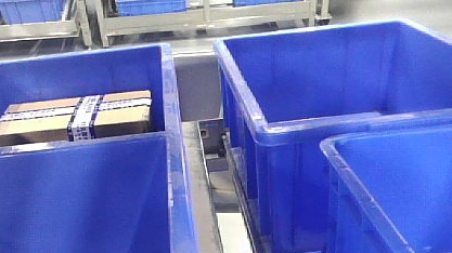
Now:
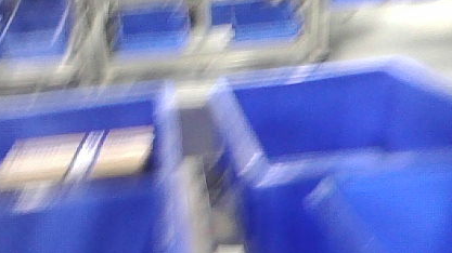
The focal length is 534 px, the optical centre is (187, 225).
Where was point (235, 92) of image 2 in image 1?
[237, 50]
